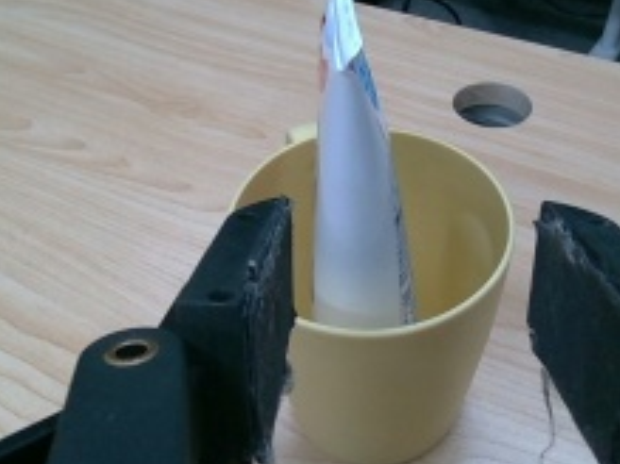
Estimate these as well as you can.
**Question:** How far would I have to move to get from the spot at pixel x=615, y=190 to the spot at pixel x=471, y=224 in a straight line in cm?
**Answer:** ~15.7 centimetres

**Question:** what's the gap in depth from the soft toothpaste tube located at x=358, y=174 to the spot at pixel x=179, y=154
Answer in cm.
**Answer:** ~22.1 centimetres

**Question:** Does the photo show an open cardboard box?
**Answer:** no

